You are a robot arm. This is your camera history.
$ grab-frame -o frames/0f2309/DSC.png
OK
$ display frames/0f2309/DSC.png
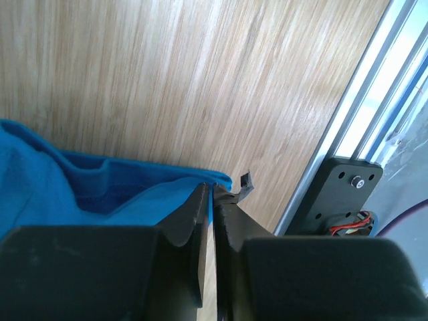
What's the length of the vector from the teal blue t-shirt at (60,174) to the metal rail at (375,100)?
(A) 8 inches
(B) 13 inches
(A) 8 inches
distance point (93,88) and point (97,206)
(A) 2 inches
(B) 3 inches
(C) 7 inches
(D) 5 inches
(A) 2 inches
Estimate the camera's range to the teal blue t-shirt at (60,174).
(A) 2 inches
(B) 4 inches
(B) 4 inches
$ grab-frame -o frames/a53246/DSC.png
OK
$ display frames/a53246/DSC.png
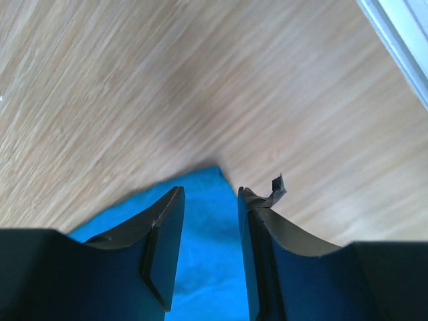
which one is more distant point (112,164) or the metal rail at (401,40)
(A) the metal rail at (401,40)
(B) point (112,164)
(B) point (112,164)
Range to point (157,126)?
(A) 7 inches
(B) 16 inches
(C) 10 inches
(A) 7 inches
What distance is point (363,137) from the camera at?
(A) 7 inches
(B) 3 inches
(A) 7 inches
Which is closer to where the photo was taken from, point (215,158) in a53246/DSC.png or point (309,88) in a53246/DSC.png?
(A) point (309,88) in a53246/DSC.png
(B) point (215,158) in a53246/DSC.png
(A) point (309,88) in a53246/DSC.png
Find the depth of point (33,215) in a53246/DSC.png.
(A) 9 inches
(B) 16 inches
(A) 9 inches
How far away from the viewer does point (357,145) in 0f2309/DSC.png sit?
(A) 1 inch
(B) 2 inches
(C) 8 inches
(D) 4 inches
(C) 8 inches
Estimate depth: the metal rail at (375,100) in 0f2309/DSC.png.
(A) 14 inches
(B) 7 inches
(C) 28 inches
(B) 7 inches
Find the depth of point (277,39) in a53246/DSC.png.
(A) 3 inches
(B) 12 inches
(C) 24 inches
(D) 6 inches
(D) 6 inches
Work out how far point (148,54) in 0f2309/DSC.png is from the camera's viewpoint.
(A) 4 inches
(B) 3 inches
(A) 4 inches
